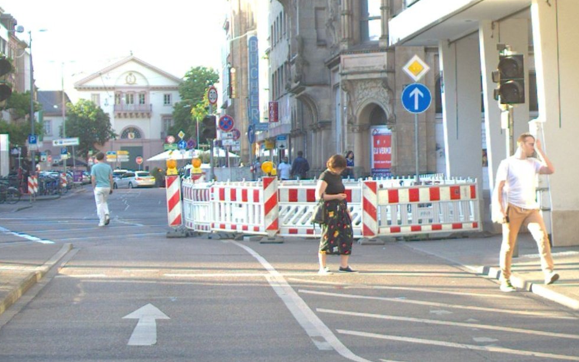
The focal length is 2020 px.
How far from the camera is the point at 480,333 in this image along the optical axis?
61.2 feet

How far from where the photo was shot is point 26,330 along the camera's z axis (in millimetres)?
18314

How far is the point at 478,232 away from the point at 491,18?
4.07 m

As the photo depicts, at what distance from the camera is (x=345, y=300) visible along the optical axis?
22348mm

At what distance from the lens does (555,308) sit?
2186cm

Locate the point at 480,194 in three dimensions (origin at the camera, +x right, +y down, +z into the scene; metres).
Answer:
(3.59, 0.25, 38.09)

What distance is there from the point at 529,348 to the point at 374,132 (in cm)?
5241

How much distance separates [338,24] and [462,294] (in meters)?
56.6

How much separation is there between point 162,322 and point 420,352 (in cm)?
351

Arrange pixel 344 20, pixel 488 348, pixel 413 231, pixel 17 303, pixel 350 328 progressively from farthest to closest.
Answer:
pixel 344 20 → pixel 413 231 → pixel 17 303 → pixel 350 328 → pixel 488 348

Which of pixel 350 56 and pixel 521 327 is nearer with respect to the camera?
pixel 521 327

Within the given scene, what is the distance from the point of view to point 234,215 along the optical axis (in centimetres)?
4052

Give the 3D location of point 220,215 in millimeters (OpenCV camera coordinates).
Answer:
(-1417, 700, 41847)

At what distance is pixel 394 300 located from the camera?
22794 millimetres

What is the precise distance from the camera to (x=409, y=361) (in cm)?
1612

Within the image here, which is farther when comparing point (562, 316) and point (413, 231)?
point (413, 231)

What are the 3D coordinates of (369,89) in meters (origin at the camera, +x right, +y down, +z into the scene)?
(2.76, -3.11, 69.46)

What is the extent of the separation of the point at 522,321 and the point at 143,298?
15.7ft

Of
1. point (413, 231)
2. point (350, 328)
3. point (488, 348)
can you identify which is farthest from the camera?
point (413, 231)

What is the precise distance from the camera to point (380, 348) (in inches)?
676

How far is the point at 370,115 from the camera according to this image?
69522 mm

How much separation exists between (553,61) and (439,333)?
15249 millimetres

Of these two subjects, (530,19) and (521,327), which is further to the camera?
(530,19)
